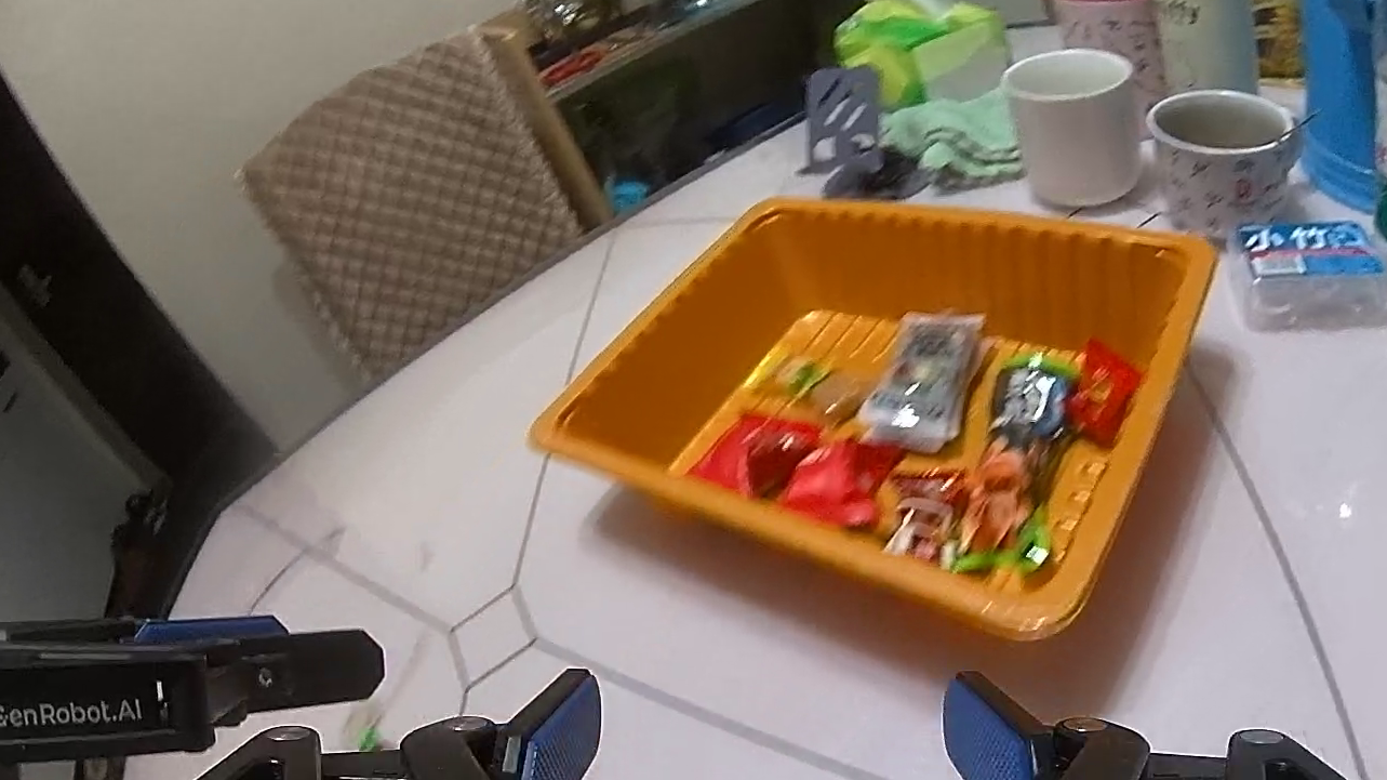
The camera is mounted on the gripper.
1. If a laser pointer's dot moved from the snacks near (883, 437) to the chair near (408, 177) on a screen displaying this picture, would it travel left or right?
left
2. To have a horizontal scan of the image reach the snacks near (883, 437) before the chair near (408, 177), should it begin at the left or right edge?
right
